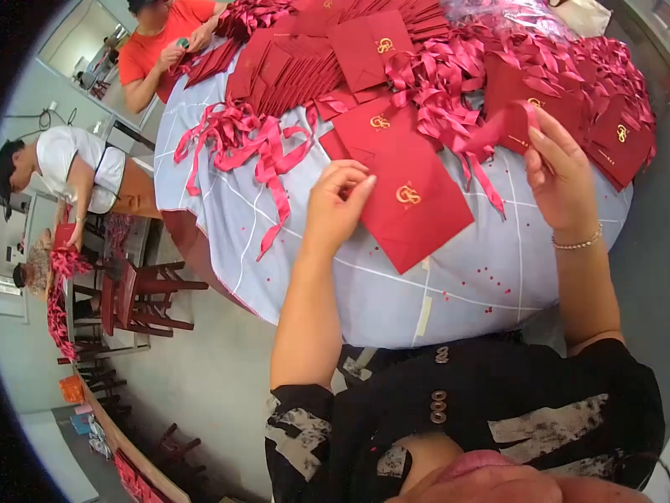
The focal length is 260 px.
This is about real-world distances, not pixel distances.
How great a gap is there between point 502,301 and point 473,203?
15.4 centimetres

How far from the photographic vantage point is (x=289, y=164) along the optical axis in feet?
1.385

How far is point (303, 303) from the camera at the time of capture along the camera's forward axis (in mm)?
322

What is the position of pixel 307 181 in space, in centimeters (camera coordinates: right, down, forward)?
(-4.7, -11.6, 42.0)

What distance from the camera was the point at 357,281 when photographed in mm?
375

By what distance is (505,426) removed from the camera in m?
0.142

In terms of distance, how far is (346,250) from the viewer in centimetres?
38.3

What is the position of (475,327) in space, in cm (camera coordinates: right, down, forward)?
(19.8, 11.2, 31.9)

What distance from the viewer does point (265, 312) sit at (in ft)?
1.342

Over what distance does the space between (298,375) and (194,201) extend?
1.294 feet

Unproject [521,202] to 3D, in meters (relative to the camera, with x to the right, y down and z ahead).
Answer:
(0.295, -0.081, 0.329)

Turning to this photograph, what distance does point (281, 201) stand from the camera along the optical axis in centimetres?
42.1

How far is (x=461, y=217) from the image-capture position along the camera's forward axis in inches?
13.34

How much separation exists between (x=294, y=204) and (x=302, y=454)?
1.168 ft

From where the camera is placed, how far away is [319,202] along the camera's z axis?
0.316 metres

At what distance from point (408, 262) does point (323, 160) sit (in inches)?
8.62

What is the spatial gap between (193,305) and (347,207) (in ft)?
5.021

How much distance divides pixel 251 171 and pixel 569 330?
583mm
